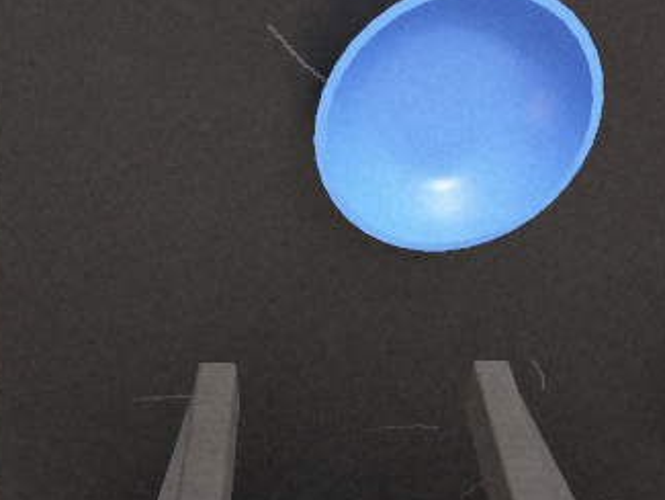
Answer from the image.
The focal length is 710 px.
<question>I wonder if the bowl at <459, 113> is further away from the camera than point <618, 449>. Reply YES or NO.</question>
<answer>NO.</answer>
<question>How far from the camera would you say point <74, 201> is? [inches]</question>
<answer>8.9 in.</answer>
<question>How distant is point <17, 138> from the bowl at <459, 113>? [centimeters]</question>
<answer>13.5 cm.</answer>
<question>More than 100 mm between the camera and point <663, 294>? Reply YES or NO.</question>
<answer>YES.</answer>
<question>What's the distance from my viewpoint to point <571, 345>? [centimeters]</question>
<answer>29.8 cm.</answer>
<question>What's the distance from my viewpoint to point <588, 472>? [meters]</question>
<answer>0.354 m.</answer>
